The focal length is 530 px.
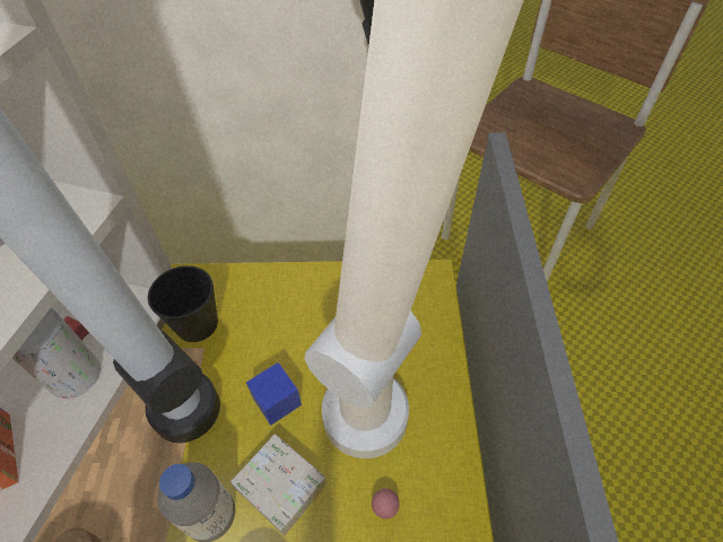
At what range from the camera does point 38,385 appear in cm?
69.2

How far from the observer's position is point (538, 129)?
1.584 m

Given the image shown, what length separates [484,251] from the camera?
0.691m

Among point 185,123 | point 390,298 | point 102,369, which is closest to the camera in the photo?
point 390,298

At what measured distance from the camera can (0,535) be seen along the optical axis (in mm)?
582

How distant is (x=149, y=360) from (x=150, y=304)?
0.173m

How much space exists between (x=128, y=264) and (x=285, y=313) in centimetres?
23.0

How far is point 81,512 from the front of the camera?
61.3cm

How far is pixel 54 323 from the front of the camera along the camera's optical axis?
605mm

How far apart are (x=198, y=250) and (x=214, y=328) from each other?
0.451 metres

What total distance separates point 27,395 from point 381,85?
0.667 m

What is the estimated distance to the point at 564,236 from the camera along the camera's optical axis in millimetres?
1541

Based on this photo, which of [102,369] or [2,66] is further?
[102,369]

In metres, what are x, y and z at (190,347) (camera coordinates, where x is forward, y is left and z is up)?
(0.743, 0.241, -0.107)

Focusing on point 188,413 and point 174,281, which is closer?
point 188,413

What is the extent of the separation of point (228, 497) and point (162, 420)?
0.424 feet

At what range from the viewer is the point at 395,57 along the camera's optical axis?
0.229 m

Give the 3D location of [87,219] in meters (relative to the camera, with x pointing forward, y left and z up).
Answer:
(0.594, 0.308, 0.058)

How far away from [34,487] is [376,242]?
54.8 cm

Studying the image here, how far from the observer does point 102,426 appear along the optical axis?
0.674 m

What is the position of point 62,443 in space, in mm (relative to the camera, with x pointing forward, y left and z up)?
(644, 364, -210)

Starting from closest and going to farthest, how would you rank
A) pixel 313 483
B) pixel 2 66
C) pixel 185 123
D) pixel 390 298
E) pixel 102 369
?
1. pixel 390 298
2. pixel 2 66
3. pixel 313 483
4. pixel 102 369
5. pixel 185 123

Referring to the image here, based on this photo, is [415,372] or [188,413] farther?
[415,372]
